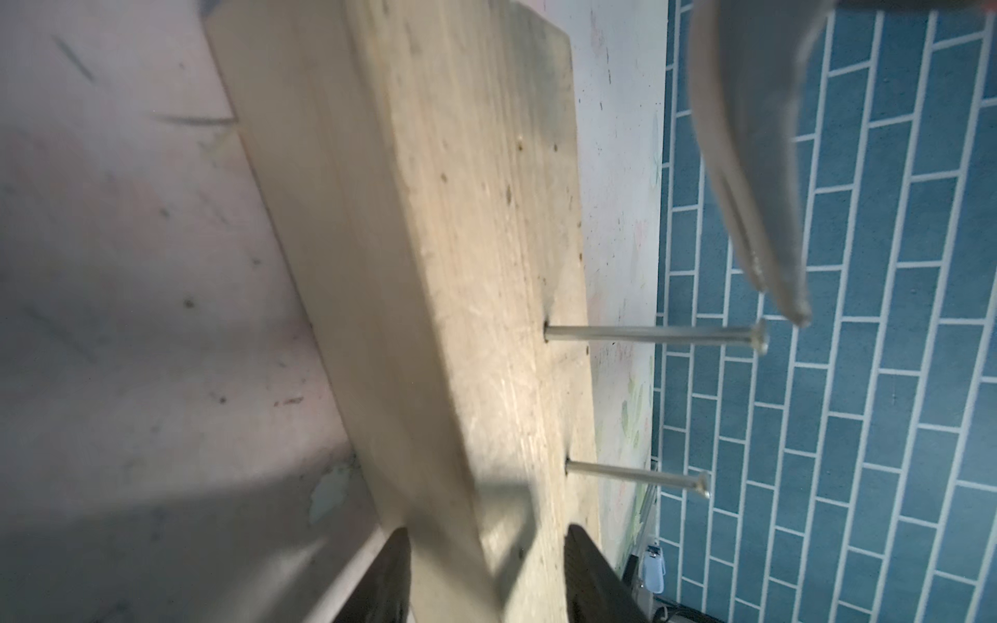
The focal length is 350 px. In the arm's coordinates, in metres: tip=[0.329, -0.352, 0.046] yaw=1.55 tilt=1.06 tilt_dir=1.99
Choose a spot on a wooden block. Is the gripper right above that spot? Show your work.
Wooden block: at (406, 107)
Where the gripper would land: (487, 531)
Offset right in the picture ~ -0.036 m
Offset up in the picture ~ 0.086 m
Picture right, in the arm's axes = (cos(yaw), sin(yaw)) = (cos(1.55), sin(1.55)) = (0.021, 1.000)
Picture up, in the arm's axes = (-sin(yaw), cos(yaw)) = (-1.000, 0.021)
Move = offset right * picture right + offset up * picture up = -0.036 * (0.021, 1.000) + 0.086 * (-1.000, 0.021) = (-0.087, -0.034) m
Goal = tip + move = (0.329, -0.352) + (-0.087, -0.034) = (0.242, -0.386) m
Distance to move = sqrt((-0.087)**2 + (-0.034)**2) = 0.093 m
Lined up (within 0.02 m)? 0.093 >= 0.02, so no
